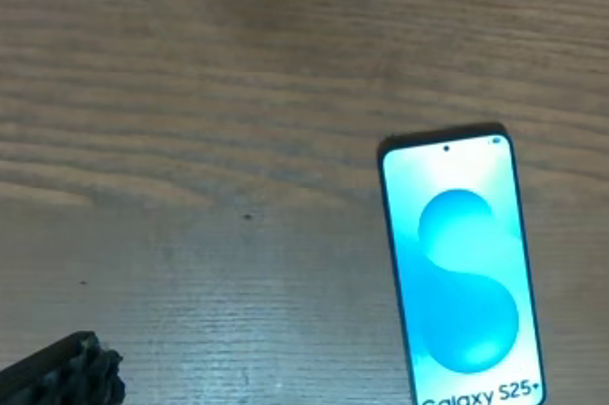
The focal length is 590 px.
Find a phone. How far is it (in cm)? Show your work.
Position in the image: (458, 241)
Endpoints: (397, 285), (527, 266)
Size in the image = √((527 - 397)² + (285 - 266)²) = 131 px
Actual size ≈ 7.3 cm
Distance = focal length · actual size / size in the image = 590 · 7.3 / 131 = 32.9 cm
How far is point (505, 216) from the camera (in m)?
0.32
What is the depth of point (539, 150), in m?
0.34
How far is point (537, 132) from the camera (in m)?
0.34
